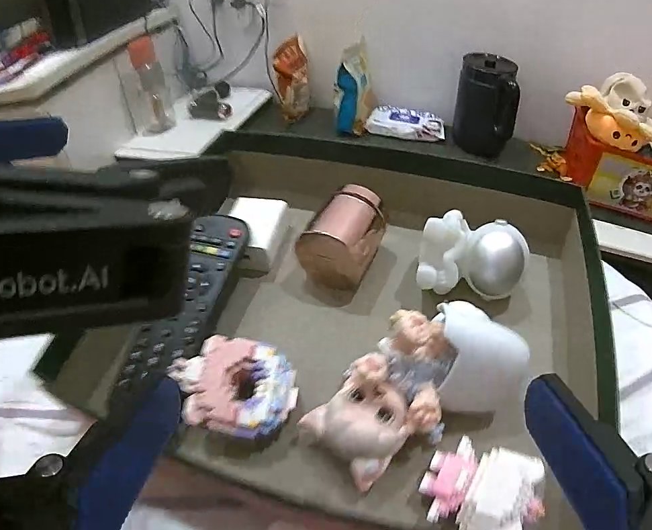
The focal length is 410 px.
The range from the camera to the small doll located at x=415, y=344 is 17.7 centimetres.
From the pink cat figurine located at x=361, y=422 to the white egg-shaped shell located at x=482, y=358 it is 6.1 centimetres.
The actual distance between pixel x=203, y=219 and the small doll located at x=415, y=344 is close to 16.8 centimetres.
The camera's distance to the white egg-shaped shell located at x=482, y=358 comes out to 17.5 centimetres.
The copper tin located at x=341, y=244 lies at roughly 24.0 centimetres from the camera.
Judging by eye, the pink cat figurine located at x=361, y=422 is 17.2 centimetres from the camera.
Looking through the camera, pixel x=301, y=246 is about 25.5 centimetres away.
